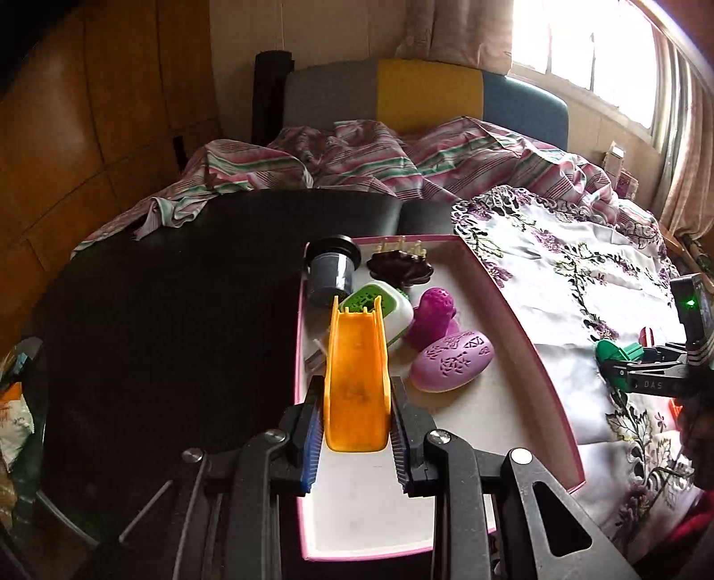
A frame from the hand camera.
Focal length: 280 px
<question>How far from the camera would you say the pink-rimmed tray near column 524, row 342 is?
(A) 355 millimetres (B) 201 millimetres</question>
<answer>B</answer>
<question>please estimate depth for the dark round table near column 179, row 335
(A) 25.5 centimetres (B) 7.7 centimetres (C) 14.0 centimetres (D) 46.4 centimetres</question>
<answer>A</answer>
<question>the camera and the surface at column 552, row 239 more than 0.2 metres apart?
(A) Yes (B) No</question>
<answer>A</answer>
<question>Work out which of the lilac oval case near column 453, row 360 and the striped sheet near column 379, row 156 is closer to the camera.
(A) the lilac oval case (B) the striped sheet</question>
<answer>A</answer>
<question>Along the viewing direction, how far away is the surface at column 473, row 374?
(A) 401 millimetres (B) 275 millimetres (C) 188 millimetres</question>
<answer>C</answer>
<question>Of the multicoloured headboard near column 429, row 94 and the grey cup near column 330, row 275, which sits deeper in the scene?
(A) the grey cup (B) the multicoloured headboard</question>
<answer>B</answer>
